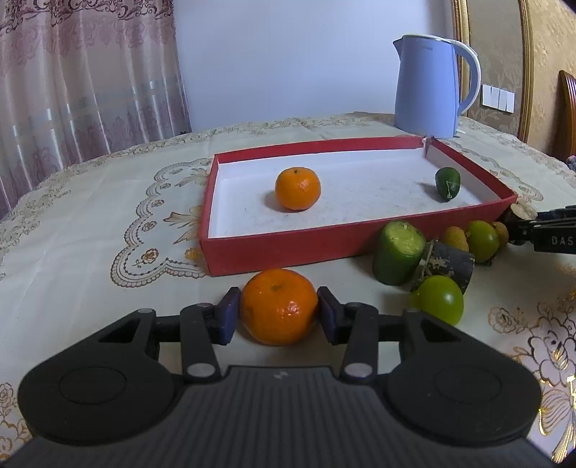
The range from the camera to point (130, 221) is 269 mm.
Looking at point (286, 240) and point (207, 159), what sits nearer the lens is point (286, 240).
The estimated depth of point (376, 292) from the camera is 169 mm.
